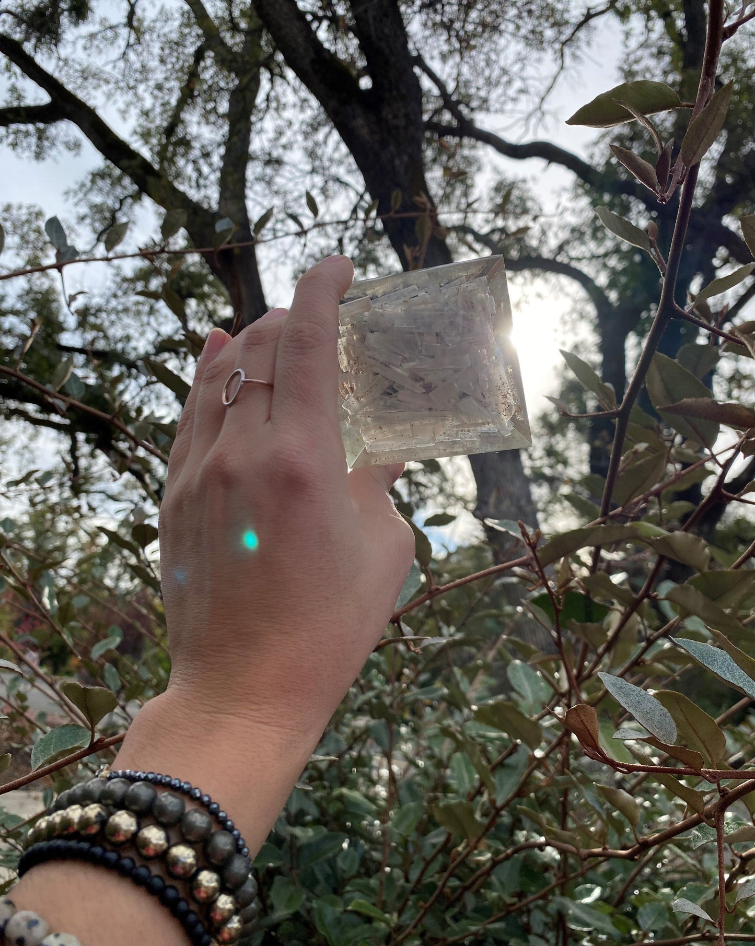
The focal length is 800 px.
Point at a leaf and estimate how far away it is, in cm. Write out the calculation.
Location: (630, 95)
Edges: (567, 119), (674, 91)
Span in pixels = sqrt((674 - 567)^2 + (119 - 91)^2) = 111 px
Physical span: about 4.8 cm
Distance from the camera = focal length * physical span / span in pixels = 800 * 4.8 / 111 = 34.6 cm
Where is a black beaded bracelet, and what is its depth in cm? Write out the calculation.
Location: (189, 794)
Edges: (115, 769), (248, 849)
Span in pixels = sqrt((248 - 115)^2 + (849 - 769)^2) = 155 px
Physical span: about 5.8 cm
Distance from the camera = focal length * physical span / span in pixels = 800 * 5.8 / 155 = 29.9 cm
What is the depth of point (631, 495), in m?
0.497
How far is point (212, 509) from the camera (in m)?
0.353
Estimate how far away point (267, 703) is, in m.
0.326
